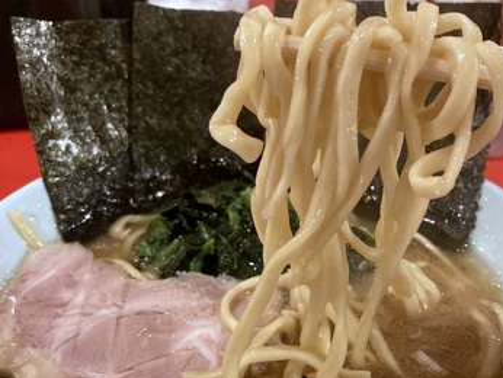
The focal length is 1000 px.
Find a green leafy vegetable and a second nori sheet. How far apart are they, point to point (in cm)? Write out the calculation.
Green leafy vegetable: pixel (205, 234), depth: about 37.1 cm
Second nori sheet: pixel (79, 118), depth: about 37.7 cm
Difference across the image: about 6.5 cm
Depth difference = 37.7 - 37.1 = 0.6 cm
Straight-line distance = sqrt(difference across the image^2 + depth difference^2) = sqrt(6.5^2 + 0.6^2) = 6.5 cm
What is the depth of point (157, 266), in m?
0.364
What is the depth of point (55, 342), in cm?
31.5
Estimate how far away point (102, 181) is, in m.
0.383
